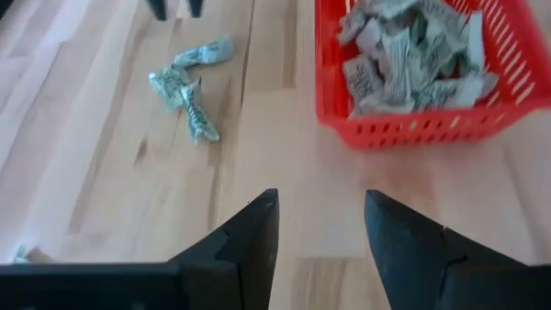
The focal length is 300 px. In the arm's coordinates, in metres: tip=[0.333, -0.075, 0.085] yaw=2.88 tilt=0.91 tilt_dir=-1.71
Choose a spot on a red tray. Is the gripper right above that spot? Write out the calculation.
Red tray: pixel (530, 89)
Spot straight below the gripper: (334, 251)
Gap right in the picture ≈ 0.107 m
Gap up in the picture ≈ 0.064 m
Picture right, in the arm's axes = (cos(yaw), sin(yaw)) = (cos(2.88), sin(2.88)) = (-0.966, 0.259)
Picture up, in the arm's axes = (-sin(yaw), cos(yaw)) = (-0.259, -0.966)
Move = gap right × picture right + gap up × picture up = 0.107 × (-0.966, 0.259) + 0.064 × (-0.259, -0.966) = (-0.120, -0.034) m
Target = tip + move = (0.333, -0.075) + (-0.120, -0.034) = (0.213, -0.109) m
Distance to move = √((-0.120)² + (-0.034)²) = 0.125 m
Lined up (within 0.02 m)? 0.125 ≥ 0.02, so no
